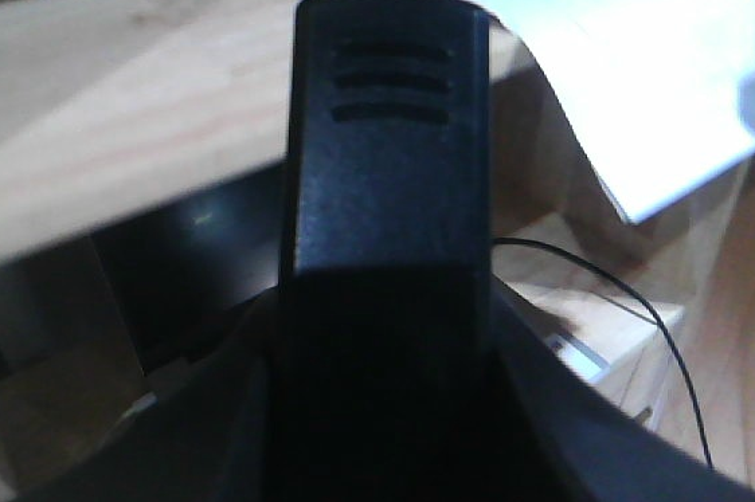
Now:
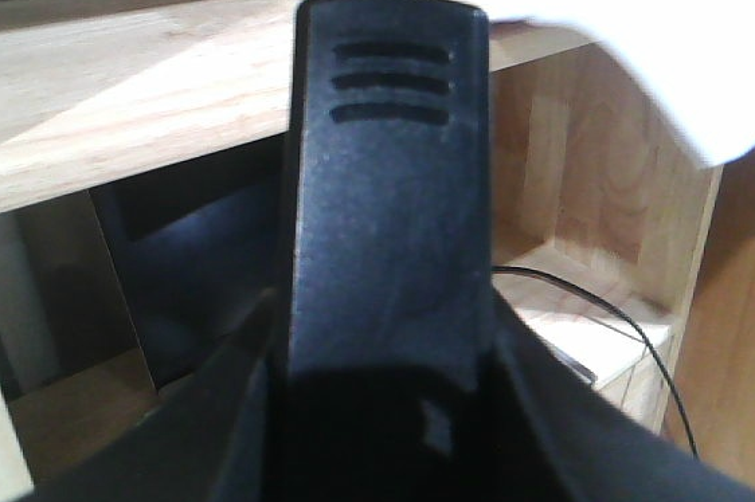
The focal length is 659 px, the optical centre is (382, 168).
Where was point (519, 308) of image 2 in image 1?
[525, 284]
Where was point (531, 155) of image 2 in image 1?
[544, 117]
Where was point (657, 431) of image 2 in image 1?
[661, 403]
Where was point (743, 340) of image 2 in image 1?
out of view
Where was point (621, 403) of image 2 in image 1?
[628, 383]
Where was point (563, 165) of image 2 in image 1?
hidden
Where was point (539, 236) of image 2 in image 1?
[549, 204]
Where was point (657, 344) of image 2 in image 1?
[669, 324]
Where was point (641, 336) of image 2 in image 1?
[653, 316]
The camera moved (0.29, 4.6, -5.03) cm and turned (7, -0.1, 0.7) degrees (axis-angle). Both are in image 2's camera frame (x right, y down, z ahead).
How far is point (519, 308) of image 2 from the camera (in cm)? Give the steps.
Match in image 1: (525, 284)
Lens distortion: small
With the camera's turn undone = (525, 284) rotated by (-7, 0.1, -0.7) degrees = (532, 367)
Parallax in y = 367 − 308 = 59 px
Pixels from centre = 367 − 168 = 199 px
Depth = (focal length × move down − pixels from centre × move ahead) ÷ parallax = (659 × 4.6 − 199 × (-5.03)) ÷ 59 = (3031.4 − (-1000.97)) ÷ 59 = 4032.37 ÷ 59 = 68.3 cm
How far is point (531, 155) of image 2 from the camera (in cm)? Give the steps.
Match in image 1: (544, 117)
Lens distortion: small
With the camera's turn undone = (544, 117) rotated by (-7, 0.1, -0.7) degrees = (545, 196)
Parallax in y = 196 − 155 = 41 px
Pixels from centre = 196 − 168 = 28 px
Depth = (focal length × move down − pixels from centre × move ahead) ÷ parallax = (659 × 4.6 − 28 × (-5.03)) ÷ 41 = (3031.4 − (-140.84)) ÷ 41 = 3172.24 ÷ 41 = 77.4 cm
